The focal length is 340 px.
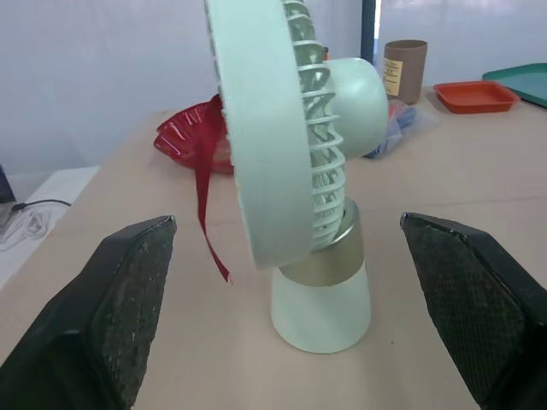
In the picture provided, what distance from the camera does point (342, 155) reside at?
0.137m

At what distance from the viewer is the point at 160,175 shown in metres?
0.489

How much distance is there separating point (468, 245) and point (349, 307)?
0.561 feet

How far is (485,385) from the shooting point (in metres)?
0.066

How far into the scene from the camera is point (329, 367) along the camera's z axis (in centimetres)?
23.6

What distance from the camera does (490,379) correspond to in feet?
0.212

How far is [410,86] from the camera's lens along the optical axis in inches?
23.94

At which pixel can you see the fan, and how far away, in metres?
[291, 171], 0.113 metres

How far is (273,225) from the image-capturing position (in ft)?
0.409

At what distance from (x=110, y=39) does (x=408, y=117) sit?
707 mm

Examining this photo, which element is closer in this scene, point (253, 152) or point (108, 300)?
point (108, 300)

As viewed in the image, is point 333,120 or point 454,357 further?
point 333,120

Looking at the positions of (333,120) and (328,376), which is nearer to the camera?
(333,120)

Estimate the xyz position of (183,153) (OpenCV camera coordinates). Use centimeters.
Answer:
(-13.3, -7.6, 49.6)

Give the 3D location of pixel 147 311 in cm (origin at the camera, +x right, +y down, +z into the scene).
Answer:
(-2.9, 2.5, 7.7)

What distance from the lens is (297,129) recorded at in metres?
0.110

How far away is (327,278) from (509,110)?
1.733ft

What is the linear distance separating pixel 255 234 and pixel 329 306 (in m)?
0.122
